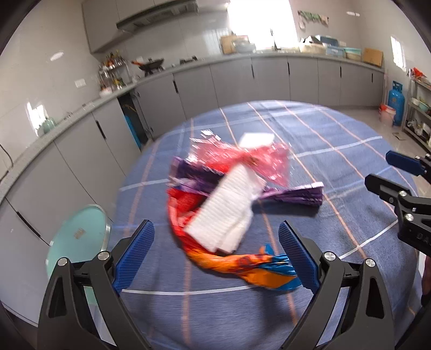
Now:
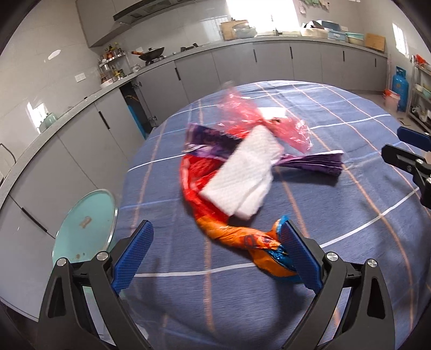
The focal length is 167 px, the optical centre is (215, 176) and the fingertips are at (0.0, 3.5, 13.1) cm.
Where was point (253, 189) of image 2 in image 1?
[233, 227]
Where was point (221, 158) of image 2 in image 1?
[204, 193]
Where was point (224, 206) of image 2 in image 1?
[206, 243]
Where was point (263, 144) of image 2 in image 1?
[245, 180]
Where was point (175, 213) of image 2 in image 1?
[162, 237]
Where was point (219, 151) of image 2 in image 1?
[202, 186]
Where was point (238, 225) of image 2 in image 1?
[220, 255]
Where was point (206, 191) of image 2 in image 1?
[189, 229]
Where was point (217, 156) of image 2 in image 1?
[200, 191]
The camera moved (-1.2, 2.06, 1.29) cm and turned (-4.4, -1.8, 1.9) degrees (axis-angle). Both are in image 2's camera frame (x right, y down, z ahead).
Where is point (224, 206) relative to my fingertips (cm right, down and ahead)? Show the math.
In image 1: (206, 243)
Lens distortion: too large to triangulate
Depth by eye ~ 13.7 cm
Right of the camera = (x - centre x) * depth / focal length = (224 - 215) * 13.7 / 167 = 0.7 cm
Down from the camera = (y - centre y) * depth / focal length = (206 - 176) * 13.7 / 167 = 2.5 cm
Offset = (right, down, depth) - fingertips = (0.7, 2.5, 13.7) - (0.0, 3.5, 13.1) = (0.7, -1.0, 0.6) cm
Would closing now pinch that exact spot? maybe
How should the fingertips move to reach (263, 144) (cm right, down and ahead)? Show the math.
In image 1: (245, 180)
Lens distortion: too large to triangulate
Depth by eye ~ 16.6 cm
Right of the camera ~ 5.0 cm
Down from the camera ~ -3.4 cm
Offset = (right, down, depth) - fingertips = (5.0, -3.4, 16.6) - (0.0, 3.5, 13.1) = (5.0, -6.9, 3.5) cm
Would closing now pinch that exact spot? no
